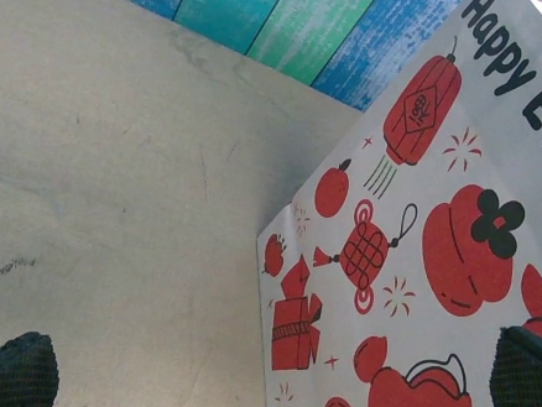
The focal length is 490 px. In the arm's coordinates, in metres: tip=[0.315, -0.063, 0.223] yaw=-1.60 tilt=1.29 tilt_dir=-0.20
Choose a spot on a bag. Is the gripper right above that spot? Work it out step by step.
Bag: pixel (489, 201)
Where the gripper would land: below the picture
Offset right in the picture: about 0.104 m
Offset up in the picture: about 0.092 m
Picture right, in the arm's axes = (cos(yaw), sin(yaw)) = (cos(-1.60), sin(-1.60)) = (-0.029, -1.000)
Picture up, in the arm's axes = (-sin(yaw), cos(yaw)) = (1.000, -0.029)
Move = offset right * picture right + offset up * picture up = 0.104 * (-0.029, -1.000) + 0.092 * (1.000, -0.029) = (0.089, -0.107) m
Goal = tip + move = (0.315, -0.063) + (0.089, -0.107) = (0.404, -0.170) m
Distance to move = sqrt(0.089^2 + (-0.107)^2) = 0.139 m
Lined up (within 0.02 m)? 0.139 >= 0.02, so no
